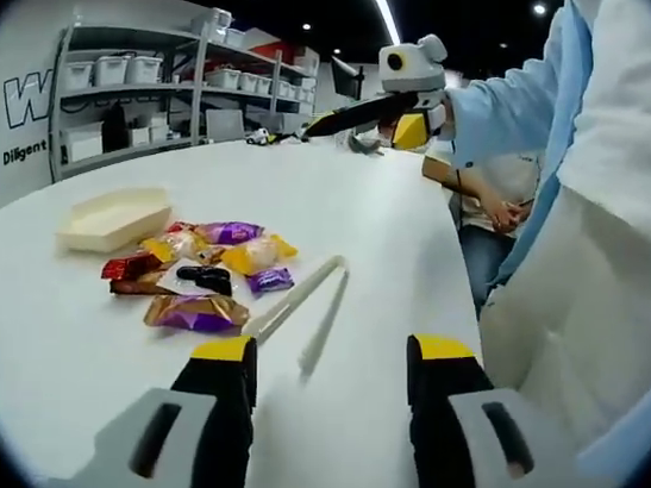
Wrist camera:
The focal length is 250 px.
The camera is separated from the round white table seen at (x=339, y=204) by 46.8 cm.
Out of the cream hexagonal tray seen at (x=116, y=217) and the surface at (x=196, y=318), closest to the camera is the surface at (x=196, y=318).
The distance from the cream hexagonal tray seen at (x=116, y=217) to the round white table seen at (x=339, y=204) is 40.9 cm.
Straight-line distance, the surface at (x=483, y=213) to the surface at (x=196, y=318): 95.6 cm.
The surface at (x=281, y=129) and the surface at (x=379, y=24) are 276.3 cm apart.
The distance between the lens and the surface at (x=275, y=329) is 18.6 cm.
